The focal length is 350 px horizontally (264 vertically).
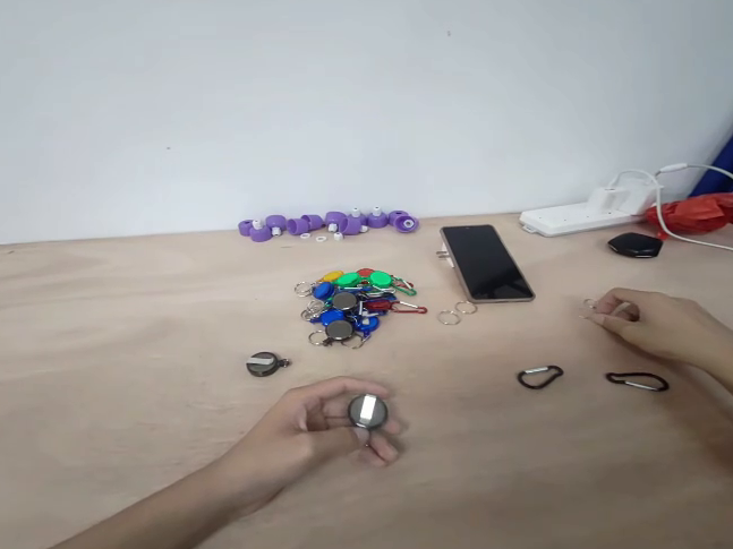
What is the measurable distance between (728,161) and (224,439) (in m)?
0.886

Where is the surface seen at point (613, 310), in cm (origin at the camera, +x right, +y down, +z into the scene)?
(27.2, 4.9, 44.1)

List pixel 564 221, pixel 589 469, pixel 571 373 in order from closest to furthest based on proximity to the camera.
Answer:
pixel 589 469, pixel 571 373, pixel 564 221

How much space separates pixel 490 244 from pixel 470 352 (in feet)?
0.703

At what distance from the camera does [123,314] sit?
0.425 meters

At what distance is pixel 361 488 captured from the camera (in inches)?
11.15

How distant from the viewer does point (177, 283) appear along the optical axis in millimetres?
481

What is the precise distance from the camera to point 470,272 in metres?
0.483

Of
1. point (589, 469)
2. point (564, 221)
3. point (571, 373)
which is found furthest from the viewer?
point (564, 221)

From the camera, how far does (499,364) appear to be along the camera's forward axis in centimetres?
38.3

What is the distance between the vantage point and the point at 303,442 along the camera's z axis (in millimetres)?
243

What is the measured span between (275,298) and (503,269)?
30.4 centimetres

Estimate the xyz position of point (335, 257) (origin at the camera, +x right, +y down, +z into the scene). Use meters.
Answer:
(-0.051, -0.037, 0.548)

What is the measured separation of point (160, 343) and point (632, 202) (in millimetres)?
750

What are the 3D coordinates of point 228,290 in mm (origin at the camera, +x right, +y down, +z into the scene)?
(-193, 28, 471)

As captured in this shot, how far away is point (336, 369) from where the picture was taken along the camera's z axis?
0.376 m

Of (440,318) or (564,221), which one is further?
(564,221)

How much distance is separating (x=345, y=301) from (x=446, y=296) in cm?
13.5

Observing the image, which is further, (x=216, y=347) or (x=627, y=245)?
(x=627, y=245)

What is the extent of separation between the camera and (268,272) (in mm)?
510

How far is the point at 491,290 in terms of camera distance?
46.7 centimetres

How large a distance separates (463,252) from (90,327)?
50.1 cm

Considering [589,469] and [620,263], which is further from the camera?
[620,263]
